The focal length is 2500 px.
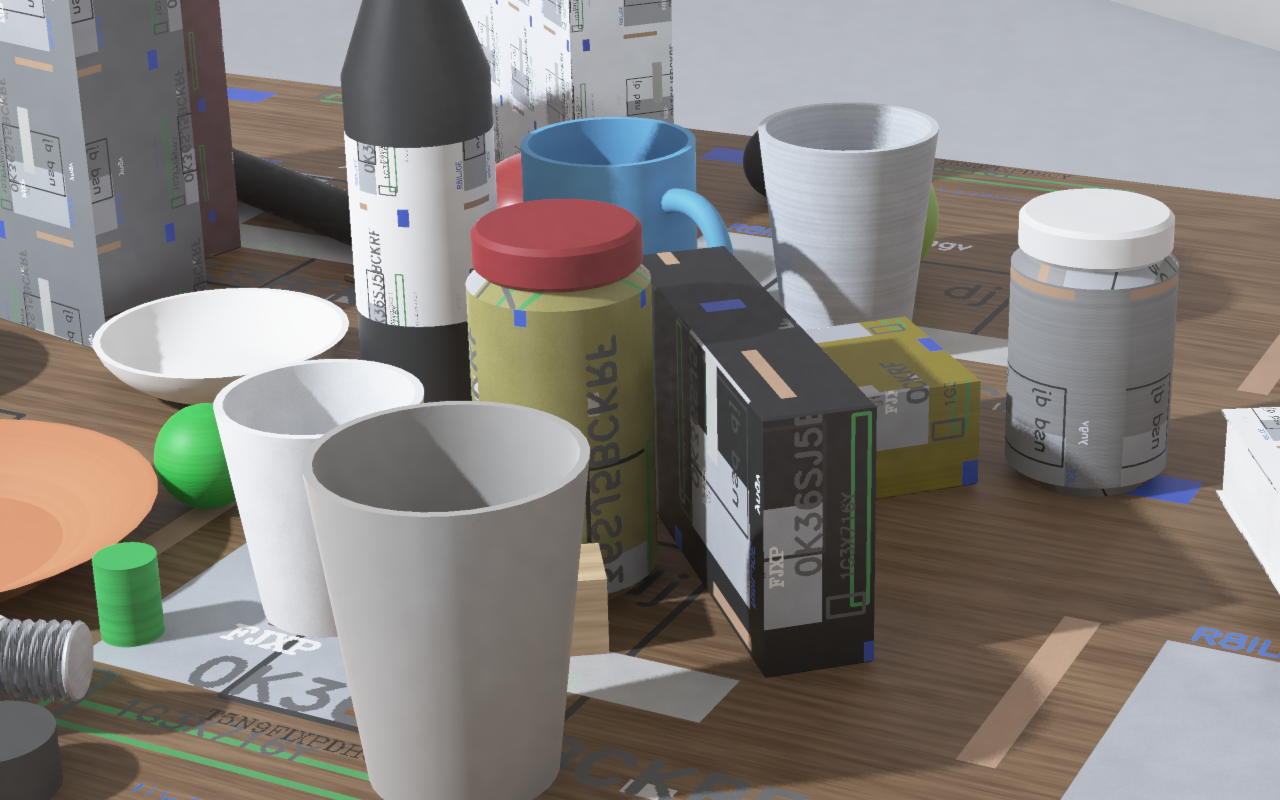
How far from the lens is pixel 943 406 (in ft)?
3.068

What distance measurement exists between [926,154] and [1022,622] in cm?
25.8

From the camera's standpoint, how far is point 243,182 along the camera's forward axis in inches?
50.26

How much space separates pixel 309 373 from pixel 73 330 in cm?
27.7

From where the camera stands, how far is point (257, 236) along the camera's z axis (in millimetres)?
1250

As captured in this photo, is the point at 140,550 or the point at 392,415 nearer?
the point at 392,415

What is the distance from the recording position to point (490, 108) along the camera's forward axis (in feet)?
3.291

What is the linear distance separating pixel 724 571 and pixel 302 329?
12.33 inches

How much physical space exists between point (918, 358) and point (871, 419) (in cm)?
17.1

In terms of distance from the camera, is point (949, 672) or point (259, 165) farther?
point (259, 165)

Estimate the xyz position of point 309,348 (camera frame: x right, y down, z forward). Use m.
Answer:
(-0.143, -0.022, 1.080)

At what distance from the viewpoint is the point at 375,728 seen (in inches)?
29.04

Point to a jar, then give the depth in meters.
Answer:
(1091,341), 0.910 meters

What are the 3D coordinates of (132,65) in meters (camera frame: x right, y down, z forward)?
(-0.218, -0.144, 1.076)

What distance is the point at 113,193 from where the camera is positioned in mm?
1084

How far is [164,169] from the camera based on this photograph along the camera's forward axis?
1.103 meters

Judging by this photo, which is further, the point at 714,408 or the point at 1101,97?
the point at 1101,97

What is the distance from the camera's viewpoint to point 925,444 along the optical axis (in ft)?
3.080
